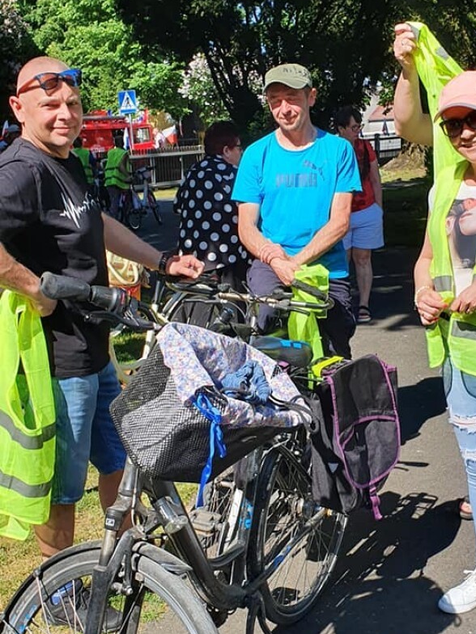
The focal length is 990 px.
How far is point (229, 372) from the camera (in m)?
2.512
